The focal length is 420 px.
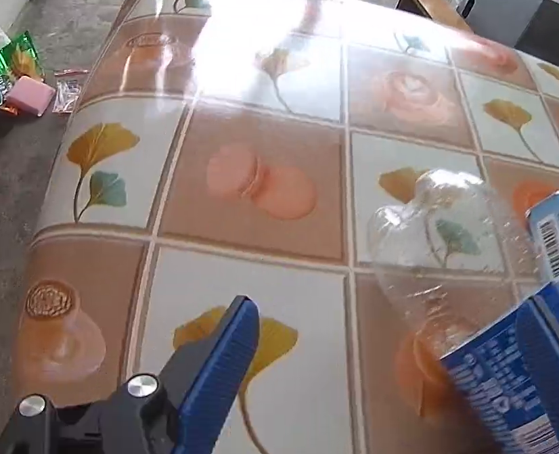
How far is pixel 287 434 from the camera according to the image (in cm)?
16.0

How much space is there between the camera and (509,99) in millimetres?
314

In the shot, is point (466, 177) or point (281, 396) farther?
point (466, 177)

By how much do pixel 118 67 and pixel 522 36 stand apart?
957 millimetres

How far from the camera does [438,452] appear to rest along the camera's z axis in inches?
6.33

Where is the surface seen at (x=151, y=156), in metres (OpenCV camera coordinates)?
(-0.073, -0.038, 0.225)

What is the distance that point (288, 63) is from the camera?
288mm

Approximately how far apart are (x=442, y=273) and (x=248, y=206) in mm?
110

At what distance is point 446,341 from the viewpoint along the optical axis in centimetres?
19.2

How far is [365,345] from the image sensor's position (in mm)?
187

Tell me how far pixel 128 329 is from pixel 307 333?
82mm

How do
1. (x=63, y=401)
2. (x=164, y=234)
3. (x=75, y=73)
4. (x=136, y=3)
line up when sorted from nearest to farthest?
1. (x=63, y=401)
2. (x=164, y=234)
3. (x=136, y=3)
4. (x=75, y=73)

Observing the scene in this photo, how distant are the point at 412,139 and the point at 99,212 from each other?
200 mm

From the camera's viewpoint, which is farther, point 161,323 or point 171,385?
point 161,323

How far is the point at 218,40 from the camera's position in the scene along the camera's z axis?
0.29 meters

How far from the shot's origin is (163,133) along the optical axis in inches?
9.27

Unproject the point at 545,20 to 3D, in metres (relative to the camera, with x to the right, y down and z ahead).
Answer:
(0.619, -0.507, 0.765)

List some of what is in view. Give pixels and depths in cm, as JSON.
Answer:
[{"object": "grey cabinet", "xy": [552, 8], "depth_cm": 73.2}, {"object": "table", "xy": [261, 123], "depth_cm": 25.2}, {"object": "bottle", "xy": [451, 259], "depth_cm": 21.8}]
